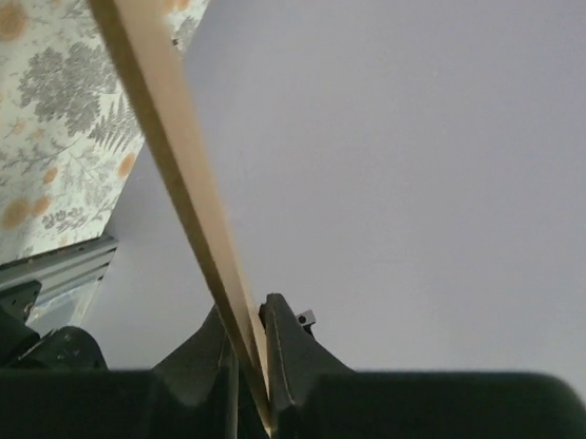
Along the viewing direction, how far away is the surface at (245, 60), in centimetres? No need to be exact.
Approximately 71 cm.

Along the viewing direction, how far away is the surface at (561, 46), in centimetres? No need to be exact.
Approximately 67 cm.

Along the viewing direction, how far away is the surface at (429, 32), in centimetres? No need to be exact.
Approximately 68 cm.

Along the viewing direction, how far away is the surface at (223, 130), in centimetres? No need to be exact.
Approximately 73 cm.

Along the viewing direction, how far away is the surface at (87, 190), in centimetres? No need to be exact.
Approximately 58 cm.

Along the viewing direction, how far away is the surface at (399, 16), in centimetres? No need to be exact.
Approximately 68 cm.

